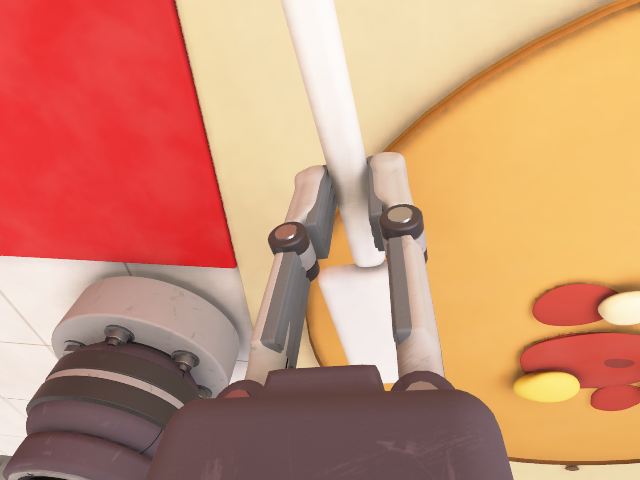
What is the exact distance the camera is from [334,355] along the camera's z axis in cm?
37.6

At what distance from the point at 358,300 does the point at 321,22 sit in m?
0.110

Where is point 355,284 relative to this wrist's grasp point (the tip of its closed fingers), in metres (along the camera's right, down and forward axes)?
(0.005, 0.032, 0.033)

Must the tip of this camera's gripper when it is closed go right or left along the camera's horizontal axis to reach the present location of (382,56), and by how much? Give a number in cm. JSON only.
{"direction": "right", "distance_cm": 2.4}

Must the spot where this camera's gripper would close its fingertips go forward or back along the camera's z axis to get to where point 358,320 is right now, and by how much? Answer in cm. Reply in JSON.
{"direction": "forward", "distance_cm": 4.8}

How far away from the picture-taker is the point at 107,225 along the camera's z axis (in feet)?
1.004

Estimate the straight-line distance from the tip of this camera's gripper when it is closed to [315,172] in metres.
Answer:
0.017

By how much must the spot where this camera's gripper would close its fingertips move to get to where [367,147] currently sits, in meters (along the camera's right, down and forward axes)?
(0.020, -0.047, 0.113)

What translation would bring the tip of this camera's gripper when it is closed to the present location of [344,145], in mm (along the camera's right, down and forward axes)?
(-2, -18, -6)

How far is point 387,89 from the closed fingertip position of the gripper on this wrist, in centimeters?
11.9

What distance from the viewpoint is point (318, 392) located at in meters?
0.062

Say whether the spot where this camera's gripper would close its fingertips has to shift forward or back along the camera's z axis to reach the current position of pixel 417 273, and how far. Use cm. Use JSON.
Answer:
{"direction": "back", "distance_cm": 4.2}

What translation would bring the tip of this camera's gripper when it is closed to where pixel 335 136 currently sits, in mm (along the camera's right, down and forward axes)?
(-5, -21, -8)

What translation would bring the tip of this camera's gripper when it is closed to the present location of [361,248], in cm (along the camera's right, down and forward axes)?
(0.6, 1.6, 2.2)

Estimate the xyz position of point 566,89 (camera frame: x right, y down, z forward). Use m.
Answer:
(0.127, -0.078, 0.194)

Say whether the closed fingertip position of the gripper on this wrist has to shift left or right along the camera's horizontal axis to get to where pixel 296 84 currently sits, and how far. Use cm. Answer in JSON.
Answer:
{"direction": "left", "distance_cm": 2.4}

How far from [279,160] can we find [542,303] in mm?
223

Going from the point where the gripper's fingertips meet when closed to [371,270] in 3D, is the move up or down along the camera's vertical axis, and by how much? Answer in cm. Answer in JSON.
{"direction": "down", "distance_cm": 2.6}

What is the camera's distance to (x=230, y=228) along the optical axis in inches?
11.75
